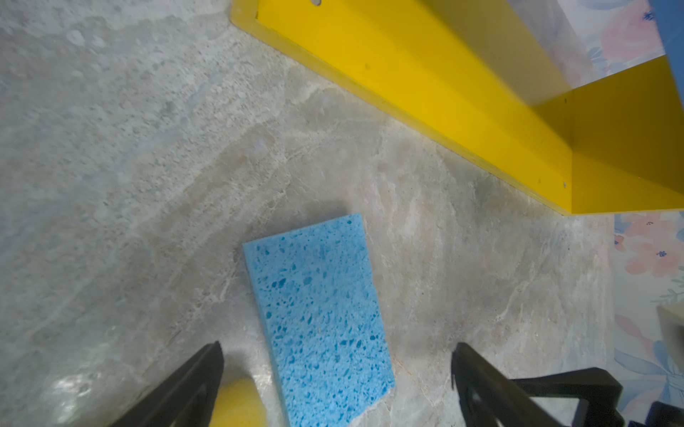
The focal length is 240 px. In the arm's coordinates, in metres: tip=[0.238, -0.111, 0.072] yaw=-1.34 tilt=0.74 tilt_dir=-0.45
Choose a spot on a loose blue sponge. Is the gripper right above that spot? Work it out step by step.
Loose blue sponge: pixel (319, 315)
Going straight down, the gripper lands at: (292, 323)
Gap right in the picture ≈ 0.018 m
Gap up in the picture ≈ 0.001 m
Picture right, in the arm's axes = (cos(yaw), sin(yaw)) = (cos(-1.34), sin(-1.34)) = (0.229, -0.973)
Picture up, in the arm's axes = (-sin(yaw), cos(yaw)) = (0.973, 0.229)
Move = gap right · picture right + gap up · picture up = 0.018 · (0.229, -0.973) + 0.001 · (0.973, 0.229) = (0.005, -0.017) m
Target = tip + move = (0.238, -0.111) + (0.005, -0.017) = (0.243, -0.128) m
Length of the move = √(0.005² + (-0.017)²) = 0.018 m
Lined up (within 0.02 m)? 0.018 < 0.02, so yes
